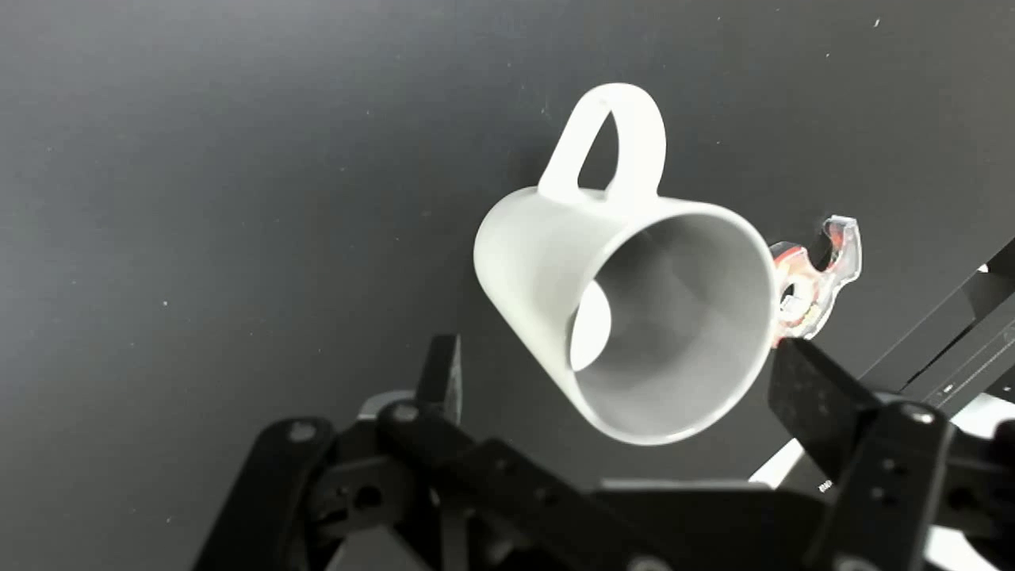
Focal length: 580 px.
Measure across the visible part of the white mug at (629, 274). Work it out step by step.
Real size ≈ 12.5 cm
Endpoints: (546, 169), (733, 404)
Apparent size = √((733 - 546)² + (404 - 169)²) = 300 px
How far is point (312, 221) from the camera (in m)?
0.27
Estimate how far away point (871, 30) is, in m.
0.34
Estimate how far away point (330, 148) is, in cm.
26.2
